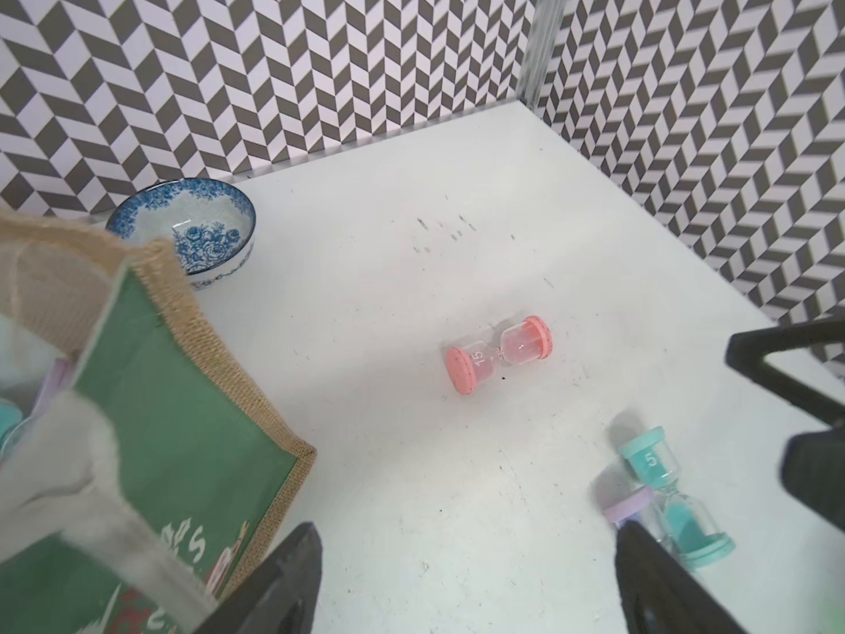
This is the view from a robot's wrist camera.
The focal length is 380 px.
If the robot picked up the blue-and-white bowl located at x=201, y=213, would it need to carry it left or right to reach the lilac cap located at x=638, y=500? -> right
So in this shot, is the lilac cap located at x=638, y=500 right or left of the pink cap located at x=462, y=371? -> right
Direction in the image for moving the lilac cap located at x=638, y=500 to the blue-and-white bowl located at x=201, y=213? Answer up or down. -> up
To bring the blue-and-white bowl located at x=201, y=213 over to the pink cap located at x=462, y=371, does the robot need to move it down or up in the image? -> down
